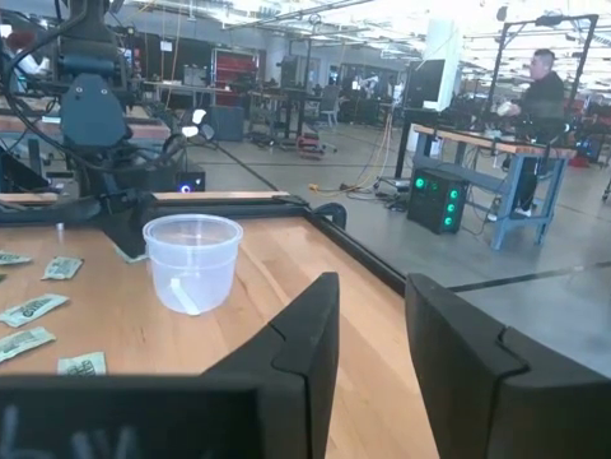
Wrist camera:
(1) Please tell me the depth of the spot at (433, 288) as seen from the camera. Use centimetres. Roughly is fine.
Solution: Close to 9 centimetres.
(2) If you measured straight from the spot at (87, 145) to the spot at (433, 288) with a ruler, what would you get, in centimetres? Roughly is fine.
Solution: Around 50 centimetres.
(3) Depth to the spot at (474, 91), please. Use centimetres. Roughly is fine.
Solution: Roughly 414 centimetres from the viewpoint.
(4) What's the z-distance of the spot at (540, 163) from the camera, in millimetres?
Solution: Maybe 3258 millimetres.
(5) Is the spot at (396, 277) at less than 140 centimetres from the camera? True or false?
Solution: true
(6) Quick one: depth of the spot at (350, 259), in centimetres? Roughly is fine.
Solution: The camera is 66 centimetres from the spot at (350, 259).
